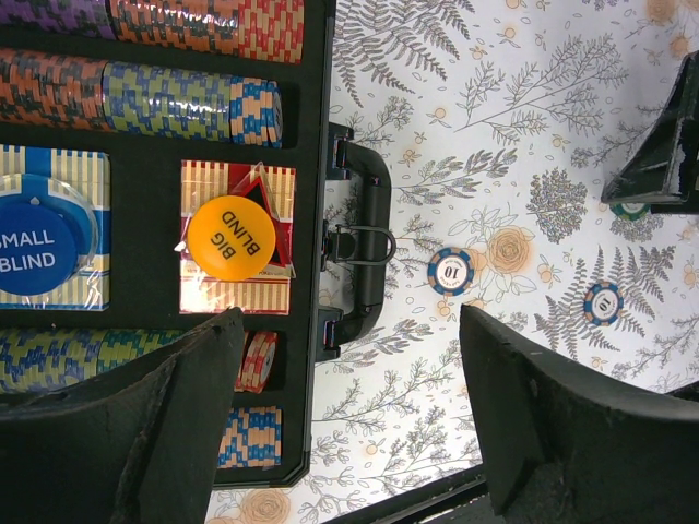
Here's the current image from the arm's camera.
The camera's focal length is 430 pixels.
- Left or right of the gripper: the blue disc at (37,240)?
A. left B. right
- A.
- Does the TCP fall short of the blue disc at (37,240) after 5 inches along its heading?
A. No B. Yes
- A.
